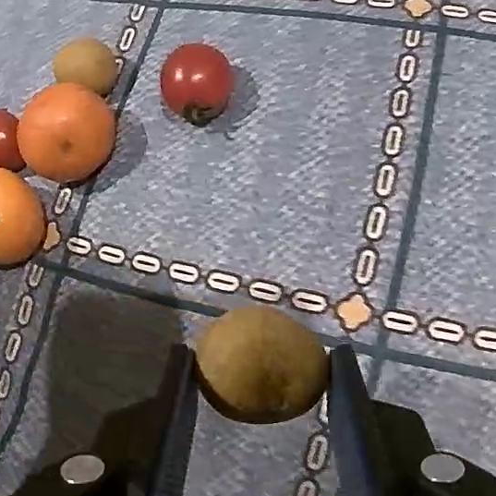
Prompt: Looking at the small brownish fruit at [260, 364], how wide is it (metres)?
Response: 0.028 m

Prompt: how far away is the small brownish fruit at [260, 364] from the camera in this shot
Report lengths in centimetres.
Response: 11.4 cm

